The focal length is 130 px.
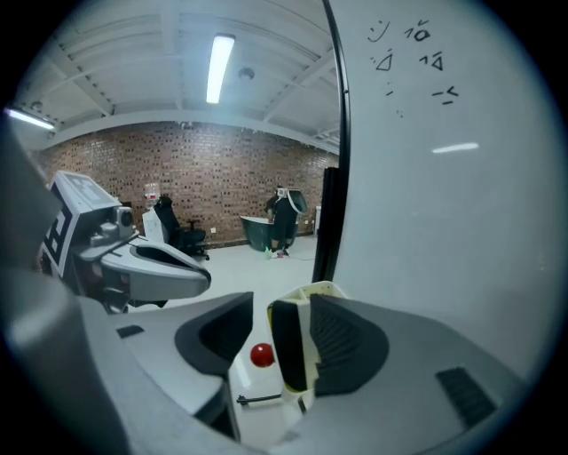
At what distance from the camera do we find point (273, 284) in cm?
161.0

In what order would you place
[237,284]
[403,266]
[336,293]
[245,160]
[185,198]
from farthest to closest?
[245,160] → [185,198] → [237,284] → [336,293] → [403,266]

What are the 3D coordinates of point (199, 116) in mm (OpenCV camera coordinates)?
(-1561, -2008, 1827)

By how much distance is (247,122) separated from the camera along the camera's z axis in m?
2.289

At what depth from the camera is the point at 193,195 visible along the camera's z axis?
2126 mm

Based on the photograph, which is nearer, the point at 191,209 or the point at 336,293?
the point at 336,293

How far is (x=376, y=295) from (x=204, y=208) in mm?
2709

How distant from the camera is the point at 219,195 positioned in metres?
2.377

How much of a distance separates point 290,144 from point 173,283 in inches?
134.72

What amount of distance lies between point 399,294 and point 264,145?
311.5 centimetres

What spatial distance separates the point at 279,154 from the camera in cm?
279.7

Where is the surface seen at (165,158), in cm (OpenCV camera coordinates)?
(-205.6, -116.2, 173.6)

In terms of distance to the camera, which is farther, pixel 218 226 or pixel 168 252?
pixel 218 226

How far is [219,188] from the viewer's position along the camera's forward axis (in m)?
2.354

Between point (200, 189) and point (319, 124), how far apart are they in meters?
2.984

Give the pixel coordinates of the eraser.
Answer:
[289, 347]

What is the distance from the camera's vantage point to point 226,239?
8.590 feet

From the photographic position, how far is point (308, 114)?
2296 mm
